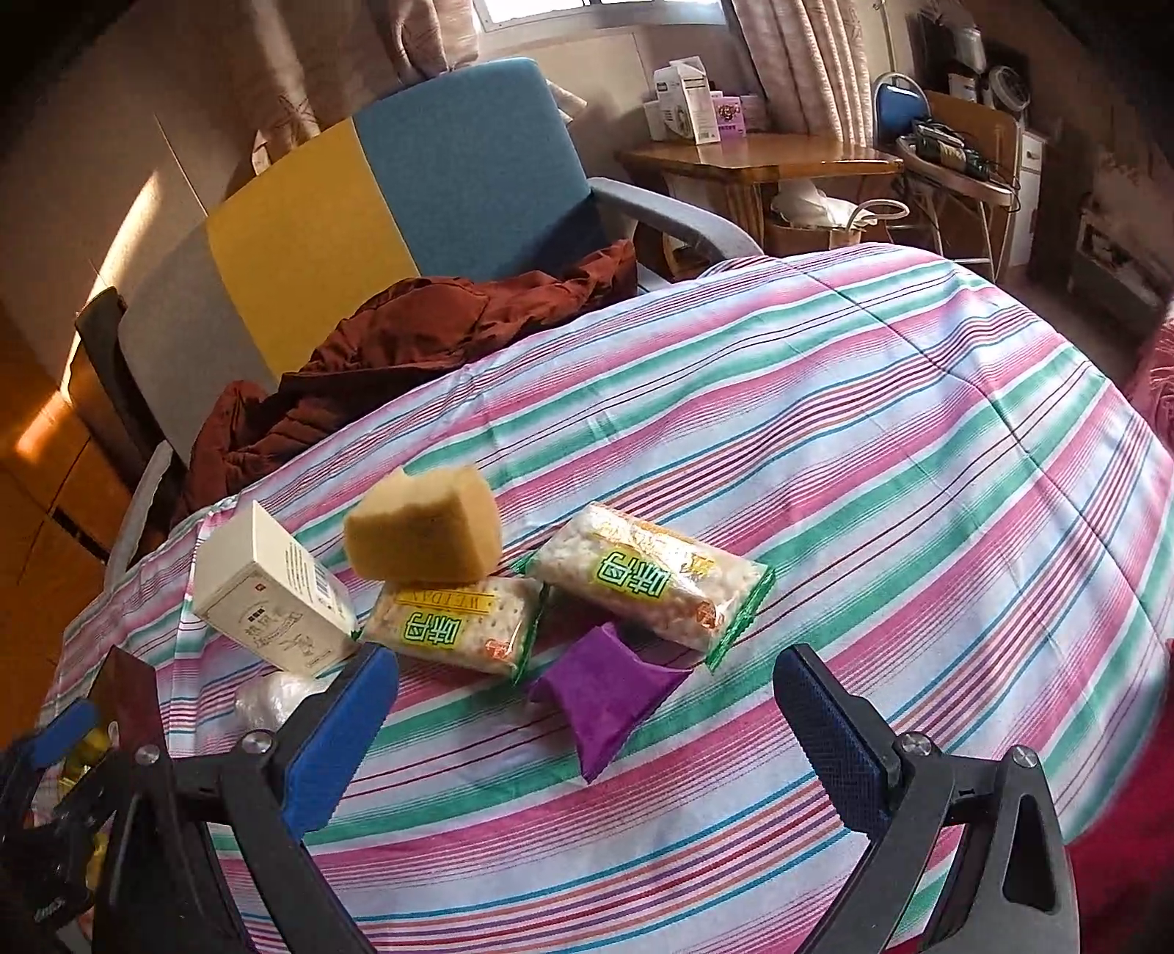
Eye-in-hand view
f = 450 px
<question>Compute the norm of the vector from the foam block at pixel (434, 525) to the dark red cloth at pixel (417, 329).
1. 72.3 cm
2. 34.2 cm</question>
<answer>2.</answer>
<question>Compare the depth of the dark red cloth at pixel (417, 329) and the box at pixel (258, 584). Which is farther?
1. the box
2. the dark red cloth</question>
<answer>2.</answer>
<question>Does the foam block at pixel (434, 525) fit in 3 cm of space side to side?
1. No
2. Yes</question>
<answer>1.</answer>
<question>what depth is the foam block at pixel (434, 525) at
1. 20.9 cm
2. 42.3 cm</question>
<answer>1.</answer>
